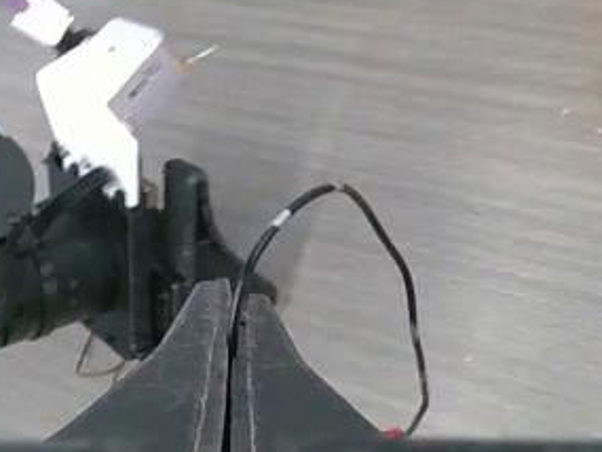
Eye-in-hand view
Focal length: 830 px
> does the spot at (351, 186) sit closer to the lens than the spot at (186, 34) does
yes
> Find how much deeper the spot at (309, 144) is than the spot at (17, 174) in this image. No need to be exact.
219 millimeters
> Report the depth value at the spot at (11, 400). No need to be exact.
500 millimeters
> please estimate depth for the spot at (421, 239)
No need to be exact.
455 millimeters
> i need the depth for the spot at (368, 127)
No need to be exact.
487 millimeters
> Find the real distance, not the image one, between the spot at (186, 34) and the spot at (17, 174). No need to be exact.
298 millimeters
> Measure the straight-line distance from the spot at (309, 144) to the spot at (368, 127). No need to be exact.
37 millimeters
